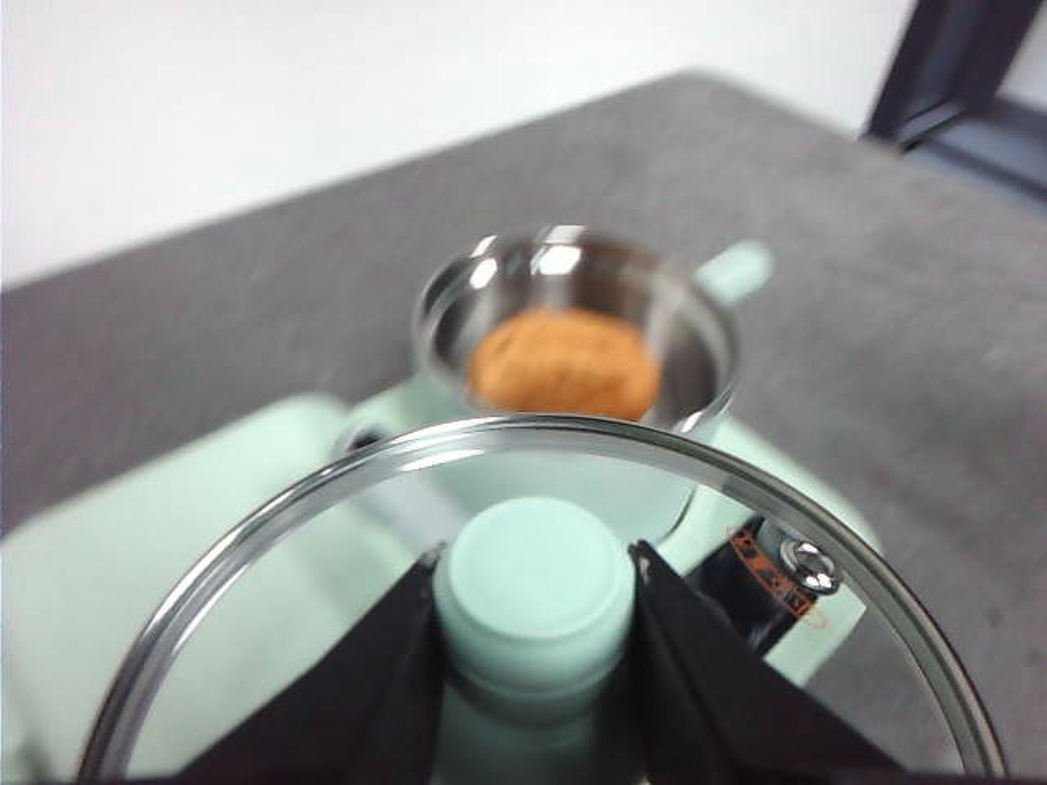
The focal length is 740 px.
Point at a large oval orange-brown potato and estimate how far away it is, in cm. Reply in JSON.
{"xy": [579, 360], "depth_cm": 34.6}
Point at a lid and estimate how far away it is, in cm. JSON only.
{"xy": [285, 584], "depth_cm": 30.5}
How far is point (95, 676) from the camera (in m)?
0.272
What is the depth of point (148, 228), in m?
0.616
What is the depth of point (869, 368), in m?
0.575
